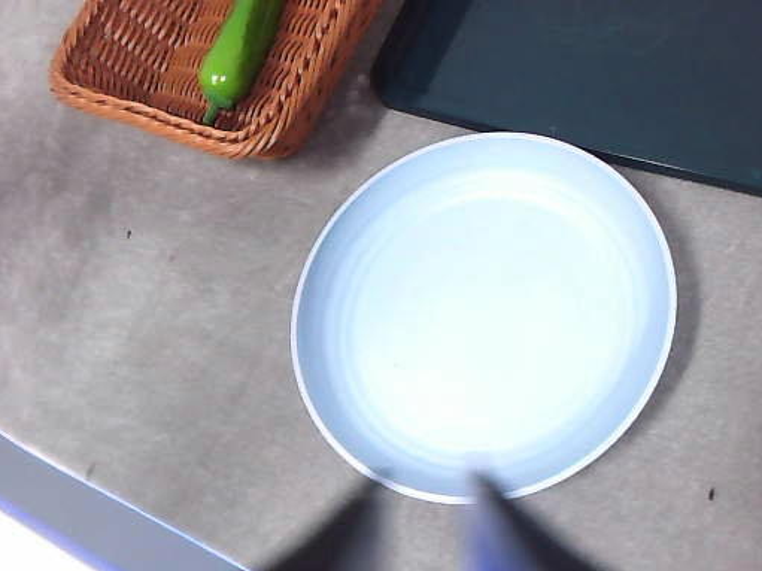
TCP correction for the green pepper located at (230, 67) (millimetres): left 126 and up 87
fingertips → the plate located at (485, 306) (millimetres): 251
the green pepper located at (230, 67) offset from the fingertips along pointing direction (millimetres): 359
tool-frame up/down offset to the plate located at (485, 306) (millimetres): down 35
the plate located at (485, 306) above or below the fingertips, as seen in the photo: above
